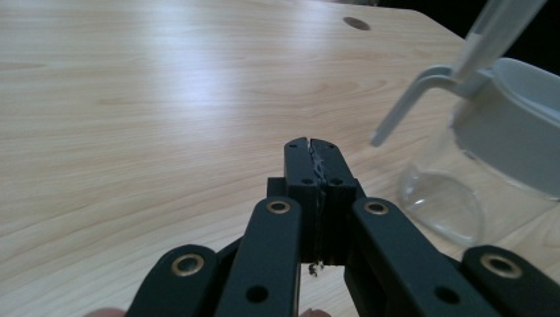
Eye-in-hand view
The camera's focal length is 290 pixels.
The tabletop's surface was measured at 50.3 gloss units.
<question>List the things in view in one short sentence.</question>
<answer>A black gripper and a clear container with a grey-white top and handle are seen at a light wooden table.</answer>
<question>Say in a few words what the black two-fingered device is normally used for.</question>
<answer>Gripping and picking up objects.</answer>
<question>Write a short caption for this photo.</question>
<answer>Black gripper beside a clear container</answer>
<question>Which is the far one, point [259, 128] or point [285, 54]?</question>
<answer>point [285, 54]</answer>
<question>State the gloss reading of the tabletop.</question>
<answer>50.3 gloss units</answer>
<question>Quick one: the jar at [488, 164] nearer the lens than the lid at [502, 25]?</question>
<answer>no</answer>
